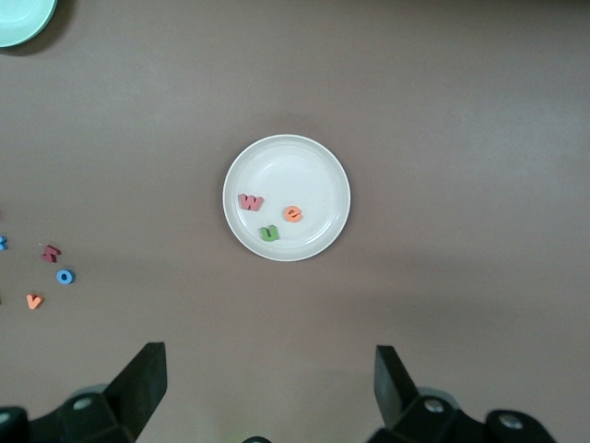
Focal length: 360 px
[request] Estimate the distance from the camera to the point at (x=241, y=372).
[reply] 0.634 meters
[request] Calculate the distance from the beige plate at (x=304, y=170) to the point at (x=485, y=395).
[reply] 0.521 meters
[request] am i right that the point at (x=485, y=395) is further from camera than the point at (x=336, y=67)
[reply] Yes
